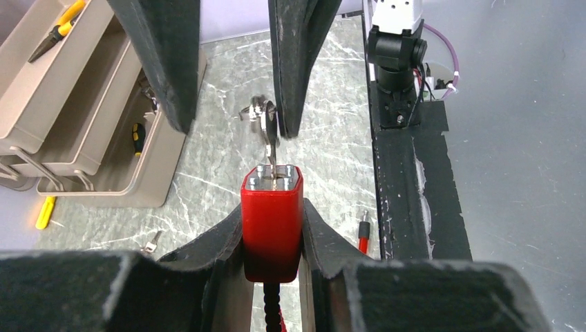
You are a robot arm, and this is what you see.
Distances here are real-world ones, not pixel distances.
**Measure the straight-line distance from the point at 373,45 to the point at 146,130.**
518mm

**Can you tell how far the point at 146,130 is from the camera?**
677mm

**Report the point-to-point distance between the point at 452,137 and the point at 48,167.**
668mm

